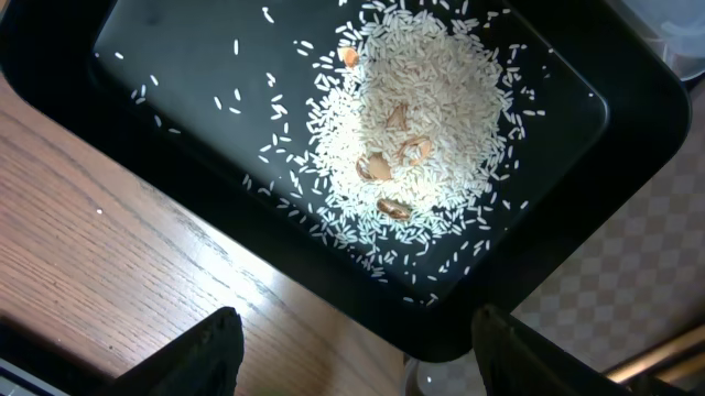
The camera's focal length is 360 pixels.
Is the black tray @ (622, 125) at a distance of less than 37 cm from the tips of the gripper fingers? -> yes
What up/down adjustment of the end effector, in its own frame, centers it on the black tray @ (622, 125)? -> up 2.3 cm
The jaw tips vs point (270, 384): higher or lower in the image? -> higher
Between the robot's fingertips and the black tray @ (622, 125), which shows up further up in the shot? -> the black tray @ (622, 125)
